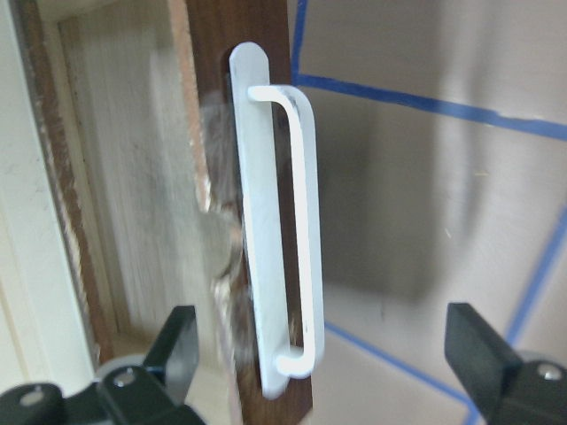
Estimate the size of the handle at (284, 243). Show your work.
Actual span: about 15.9 cm
Opposite edges: (271, 85), (296, 377)
Apparent span = sqrt((296 - 271)^2 + (377 - 85)^2) = 293 px
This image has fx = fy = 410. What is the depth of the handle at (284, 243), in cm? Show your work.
Depth = focal length * actual span / apparent span = 410 * 15.9 / 293 = 22.2 cm
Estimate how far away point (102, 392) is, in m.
0.093
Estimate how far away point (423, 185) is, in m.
0.325
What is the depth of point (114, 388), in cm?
9.4
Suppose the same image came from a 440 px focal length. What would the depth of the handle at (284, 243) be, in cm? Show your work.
Depth = focal length * actual span / apparent span = 440 * 15.9 / 293 = 23.9 cm
